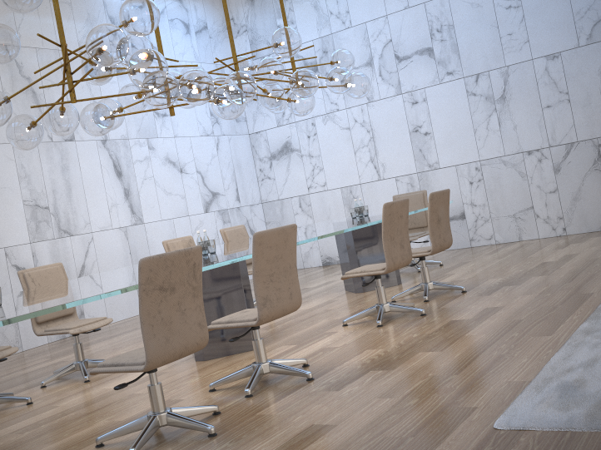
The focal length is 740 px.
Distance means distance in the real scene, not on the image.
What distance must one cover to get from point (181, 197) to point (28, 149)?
5.76 metres

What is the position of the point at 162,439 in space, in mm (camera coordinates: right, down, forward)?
(-745, 1159, 3999)

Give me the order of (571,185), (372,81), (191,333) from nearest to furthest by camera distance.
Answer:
1. (191,333)
2. (571,185)
3. (372,81)

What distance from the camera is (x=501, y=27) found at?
1057 cm

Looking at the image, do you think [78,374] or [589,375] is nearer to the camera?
[589,375]

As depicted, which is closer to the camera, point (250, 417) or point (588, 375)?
point (588, 375)

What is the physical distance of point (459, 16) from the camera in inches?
428

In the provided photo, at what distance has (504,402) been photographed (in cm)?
363

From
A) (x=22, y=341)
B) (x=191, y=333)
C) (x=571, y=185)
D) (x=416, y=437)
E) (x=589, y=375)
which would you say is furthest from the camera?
(x=571, y=185)

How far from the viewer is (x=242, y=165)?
42.0 feet

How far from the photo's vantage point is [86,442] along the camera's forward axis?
420 cm

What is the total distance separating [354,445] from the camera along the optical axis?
3384 millimetres

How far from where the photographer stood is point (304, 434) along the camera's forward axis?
3.66 metres

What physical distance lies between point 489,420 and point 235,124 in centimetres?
995

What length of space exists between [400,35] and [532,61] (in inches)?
80.6

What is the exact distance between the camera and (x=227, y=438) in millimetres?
3812

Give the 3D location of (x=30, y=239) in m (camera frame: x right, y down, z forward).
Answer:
(-3.32, 0.18, 8.93)

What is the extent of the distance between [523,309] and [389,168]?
20.1 feet

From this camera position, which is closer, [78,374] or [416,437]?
[416,437]

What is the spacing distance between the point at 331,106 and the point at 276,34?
18.5 ft

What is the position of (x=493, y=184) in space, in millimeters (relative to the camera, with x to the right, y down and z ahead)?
(2807, -600, 10918)

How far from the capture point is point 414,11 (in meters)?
11.2

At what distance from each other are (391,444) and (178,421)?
4.16 ft
